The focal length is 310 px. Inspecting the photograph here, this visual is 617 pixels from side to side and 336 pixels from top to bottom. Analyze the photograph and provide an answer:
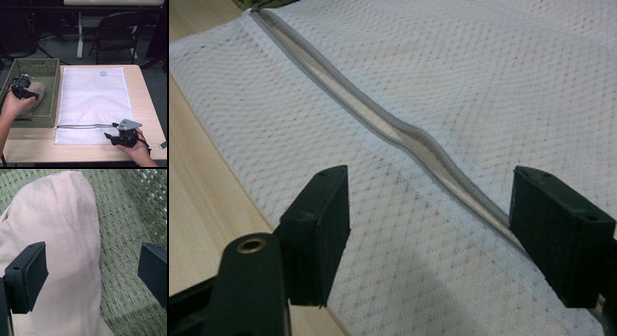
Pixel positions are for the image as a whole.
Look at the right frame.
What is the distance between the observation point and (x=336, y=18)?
26.5cm

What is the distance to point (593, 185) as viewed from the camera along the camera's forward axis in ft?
0.545

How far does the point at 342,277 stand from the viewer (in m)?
0.139

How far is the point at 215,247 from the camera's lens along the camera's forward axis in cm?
14.9

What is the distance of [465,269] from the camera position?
140 millimetres

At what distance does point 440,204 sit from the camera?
0.160 meters

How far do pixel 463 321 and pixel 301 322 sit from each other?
68 millimetres

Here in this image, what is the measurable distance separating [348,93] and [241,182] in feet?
0.299

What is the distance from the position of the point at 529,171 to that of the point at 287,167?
132 mm

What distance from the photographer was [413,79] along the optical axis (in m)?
0.222

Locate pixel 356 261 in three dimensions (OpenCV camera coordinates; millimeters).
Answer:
(-17, 44, 144)

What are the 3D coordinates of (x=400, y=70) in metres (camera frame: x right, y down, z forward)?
(0.006, -0.072, 0.226)

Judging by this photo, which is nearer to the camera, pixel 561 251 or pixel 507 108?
pixel 561 251

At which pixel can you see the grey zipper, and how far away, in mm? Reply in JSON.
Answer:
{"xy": [409, 137], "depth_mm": 188}

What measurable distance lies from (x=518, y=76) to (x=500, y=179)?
0.098m

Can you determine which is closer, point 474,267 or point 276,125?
point 474,267

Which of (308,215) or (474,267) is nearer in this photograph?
(308,215)

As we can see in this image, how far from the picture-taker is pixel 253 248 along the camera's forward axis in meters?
0.067
